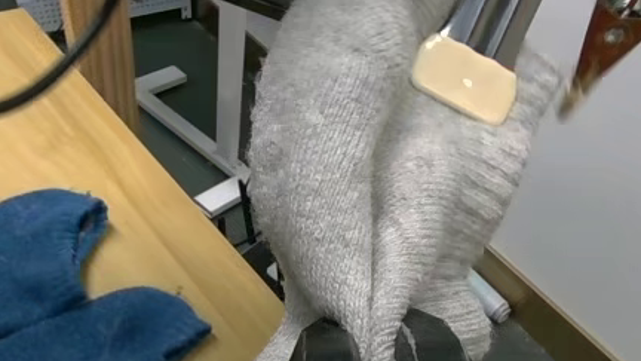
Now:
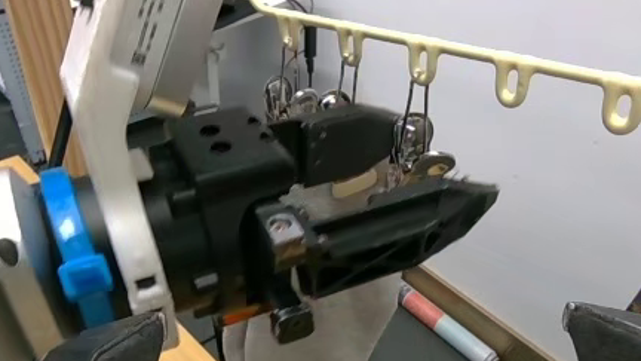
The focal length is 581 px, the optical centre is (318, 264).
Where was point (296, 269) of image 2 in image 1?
moved
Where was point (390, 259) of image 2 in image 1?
moved
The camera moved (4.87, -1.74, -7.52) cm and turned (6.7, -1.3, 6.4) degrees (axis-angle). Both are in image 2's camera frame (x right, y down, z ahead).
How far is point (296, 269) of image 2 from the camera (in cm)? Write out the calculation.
Match in image 1: it moved, so can't triangulate
Depth by eye ≈ 17.5 cm
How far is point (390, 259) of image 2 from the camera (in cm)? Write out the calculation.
Match in image 1: it moved, so can't triangulate
Depth by eye ≈ 18.8 cm
